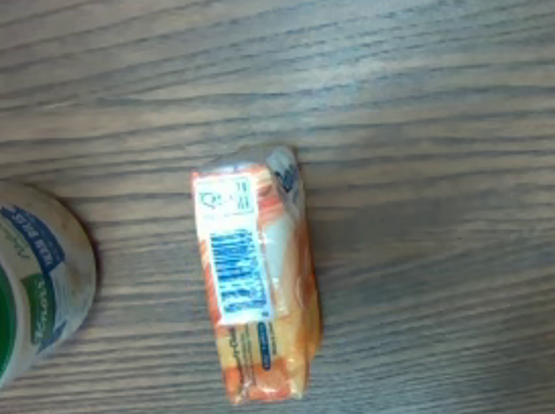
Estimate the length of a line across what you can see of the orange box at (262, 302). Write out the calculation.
Real size ≈ 7.5 cm
Edges: (242, 153), (276, 401)
Apparent size = √((276 − 242)² + (401 − 153)²) = 250 px
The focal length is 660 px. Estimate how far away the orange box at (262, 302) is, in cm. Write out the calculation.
Depth = focal length × real size / apparent size = 660 × 7.5 / 250 = 19.8 cm
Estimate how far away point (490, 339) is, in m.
0.251
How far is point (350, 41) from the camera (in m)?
0.235
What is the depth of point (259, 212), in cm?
19.1
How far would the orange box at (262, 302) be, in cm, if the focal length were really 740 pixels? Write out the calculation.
Depth = focal length × real size / apparent size = 740 × 7.5 / 250 = 22.2 cm
